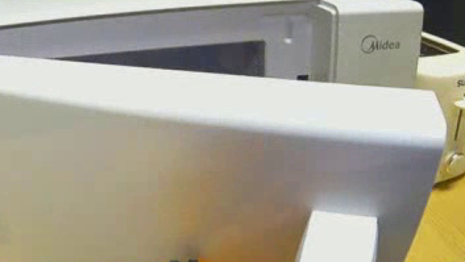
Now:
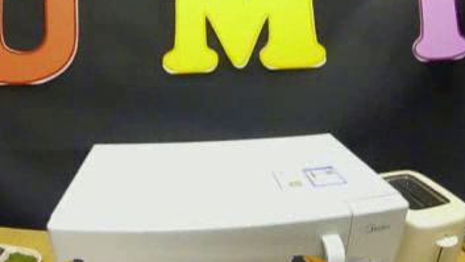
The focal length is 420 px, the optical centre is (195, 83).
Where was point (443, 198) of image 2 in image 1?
[448, 48]
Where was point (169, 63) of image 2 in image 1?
out of view
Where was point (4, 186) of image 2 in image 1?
out of view
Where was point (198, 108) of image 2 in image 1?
out of view
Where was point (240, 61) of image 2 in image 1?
out of view
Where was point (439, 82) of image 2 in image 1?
out of view
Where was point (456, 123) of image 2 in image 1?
out of view
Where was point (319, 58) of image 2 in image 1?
out of view
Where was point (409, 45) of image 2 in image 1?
out of view
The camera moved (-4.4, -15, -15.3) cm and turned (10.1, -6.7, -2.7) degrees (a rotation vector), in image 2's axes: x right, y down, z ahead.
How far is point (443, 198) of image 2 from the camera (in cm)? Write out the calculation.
Match in image 1: (448, 48)
Lens distortion: too large to triangulate
Estimated depth ≈ 50.7 cm
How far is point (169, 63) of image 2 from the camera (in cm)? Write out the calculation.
Match in image 1: out of view, so can't triangulate
Estimated depth ≈ 80.7 cm
